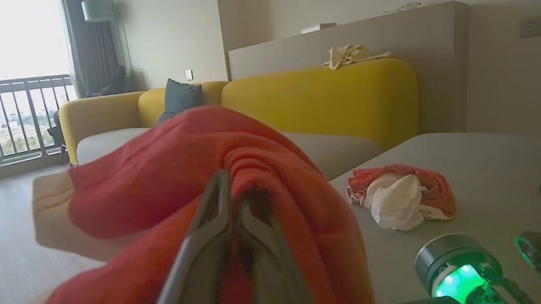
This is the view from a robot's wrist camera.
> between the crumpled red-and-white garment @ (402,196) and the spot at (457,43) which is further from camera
The spot at (457,43).
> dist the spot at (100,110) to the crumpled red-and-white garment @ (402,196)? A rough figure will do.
2.5 m.
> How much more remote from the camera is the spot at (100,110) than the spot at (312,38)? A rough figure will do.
0.7 m.
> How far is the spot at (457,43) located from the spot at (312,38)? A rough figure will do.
0.7 m.
